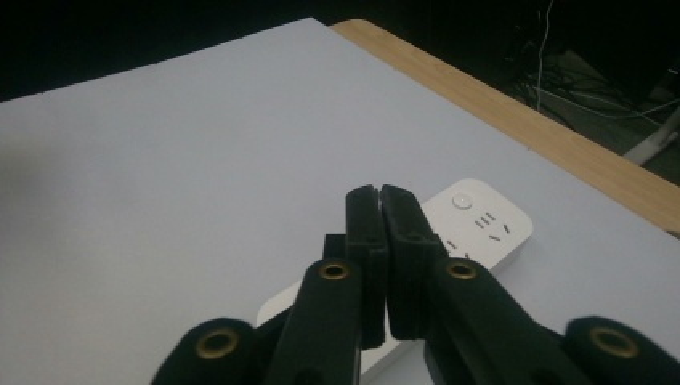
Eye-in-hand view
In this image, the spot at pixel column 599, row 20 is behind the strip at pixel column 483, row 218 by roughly 48.3 inches.
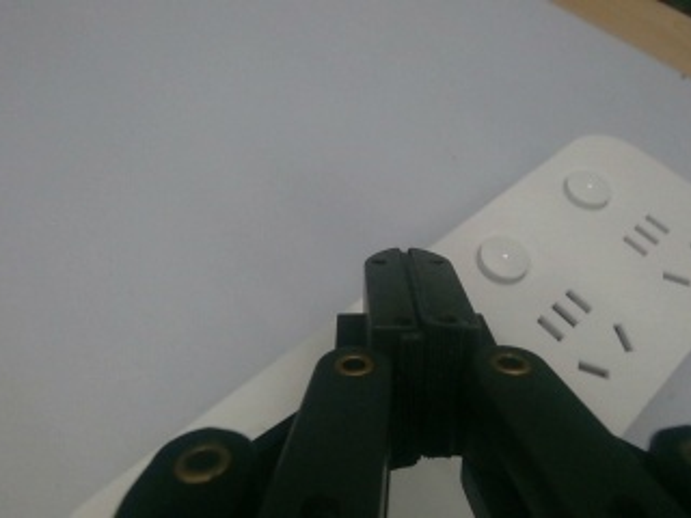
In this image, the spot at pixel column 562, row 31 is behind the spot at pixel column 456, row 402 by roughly 7.1 inches.
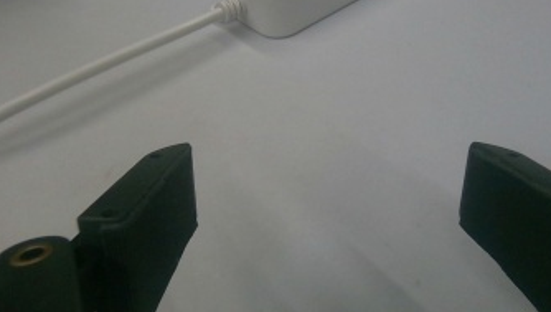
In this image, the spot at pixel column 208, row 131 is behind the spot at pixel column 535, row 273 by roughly 4.4 inches.
